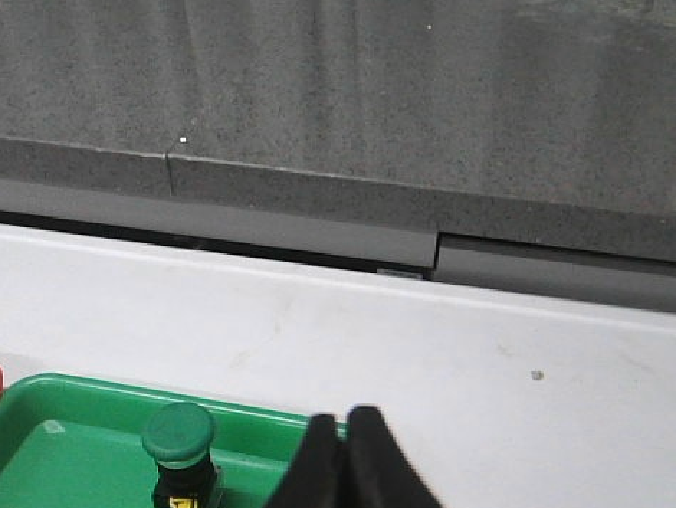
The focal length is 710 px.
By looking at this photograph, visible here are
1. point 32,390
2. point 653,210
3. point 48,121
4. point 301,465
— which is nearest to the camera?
point 301,465

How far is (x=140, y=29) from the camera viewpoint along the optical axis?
0.81 m

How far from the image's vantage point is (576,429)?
0.48 m

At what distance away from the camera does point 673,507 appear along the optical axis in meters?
0.43

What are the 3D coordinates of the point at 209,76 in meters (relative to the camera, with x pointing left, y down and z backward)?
(0.127, -0.174, -0.704)

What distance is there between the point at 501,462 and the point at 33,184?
0.46 meters

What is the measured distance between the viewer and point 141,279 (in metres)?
0.60

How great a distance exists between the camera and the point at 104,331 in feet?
1.81

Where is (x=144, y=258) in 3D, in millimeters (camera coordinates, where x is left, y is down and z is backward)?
(171, 4, -626)

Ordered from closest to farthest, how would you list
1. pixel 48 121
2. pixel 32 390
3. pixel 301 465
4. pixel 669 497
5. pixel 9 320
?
pixel 301 465, pixel 669 497, pixel 32 390, pixel 9 320, pixel 48 121

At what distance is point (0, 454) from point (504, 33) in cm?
66.0

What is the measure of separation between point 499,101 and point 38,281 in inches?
17.39

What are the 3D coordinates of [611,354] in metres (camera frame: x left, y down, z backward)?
(-0.207, 0.076, -0.537)

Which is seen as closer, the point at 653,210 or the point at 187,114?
the point at 653,210

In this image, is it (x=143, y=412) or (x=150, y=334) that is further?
(x=150, y=334)

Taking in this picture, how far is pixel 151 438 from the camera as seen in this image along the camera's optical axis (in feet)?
1.22

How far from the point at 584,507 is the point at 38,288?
1.475 ft

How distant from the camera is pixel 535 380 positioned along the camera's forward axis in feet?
1.69

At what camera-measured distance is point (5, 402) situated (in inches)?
17.95

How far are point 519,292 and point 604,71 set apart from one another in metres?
0.28

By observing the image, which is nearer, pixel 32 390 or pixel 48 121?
pixel 32 390

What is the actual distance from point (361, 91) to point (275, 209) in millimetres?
172

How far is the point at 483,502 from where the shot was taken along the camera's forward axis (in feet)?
1.42
